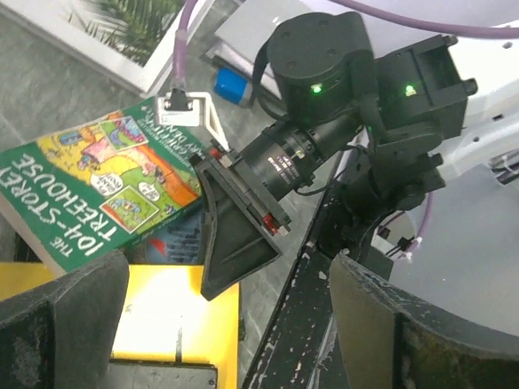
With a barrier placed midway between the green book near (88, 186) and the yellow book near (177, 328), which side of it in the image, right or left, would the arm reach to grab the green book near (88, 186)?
Left.
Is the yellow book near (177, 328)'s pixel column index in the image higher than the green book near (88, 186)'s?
Yes.
